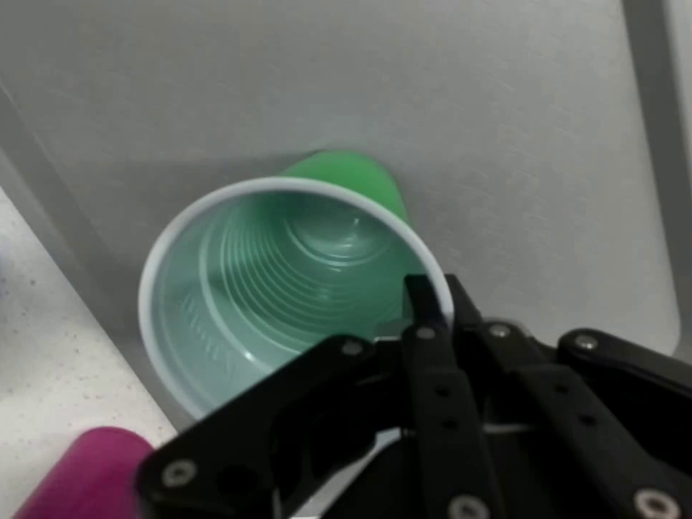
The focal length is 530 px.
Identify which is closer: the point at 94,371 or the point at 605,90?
the point at 605,90

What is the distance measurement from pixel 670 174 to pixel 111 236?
10.83 inches

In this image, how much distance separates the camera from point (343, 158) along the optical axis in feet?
0.787

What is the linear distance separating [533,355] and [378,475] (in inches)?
1.94

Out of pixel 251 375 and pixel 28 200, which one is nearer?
pixel 251 375

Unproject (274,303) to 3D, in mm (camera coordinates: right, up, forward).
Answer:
(-30, -18, 217)

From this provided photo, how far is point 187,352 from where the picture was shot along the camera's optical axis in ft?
0.585

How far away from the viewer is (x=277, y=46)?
0.230 m

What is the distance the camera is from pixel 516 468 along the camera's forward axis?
0.087 m

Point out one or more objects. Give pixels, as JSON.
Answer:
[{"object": "green cup", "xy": [296, 295]}]

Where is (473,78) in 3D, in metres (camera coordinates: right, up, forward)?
(0.057, 0.081, 0.235)

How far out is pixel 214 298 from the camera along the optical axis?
0.637ft

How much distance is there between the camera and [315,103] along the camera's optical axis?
24.0 centimetres

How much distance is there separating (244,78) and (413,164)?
3.44 inches

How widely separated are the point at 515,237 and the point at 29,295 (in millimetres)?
264

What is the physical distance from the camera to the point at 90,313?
29.4cm

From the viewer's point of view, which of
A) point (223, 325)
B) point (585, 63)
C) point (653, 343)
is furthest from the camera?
point (653, 343)

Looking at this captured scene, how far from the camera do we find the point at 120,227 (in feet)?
0.878
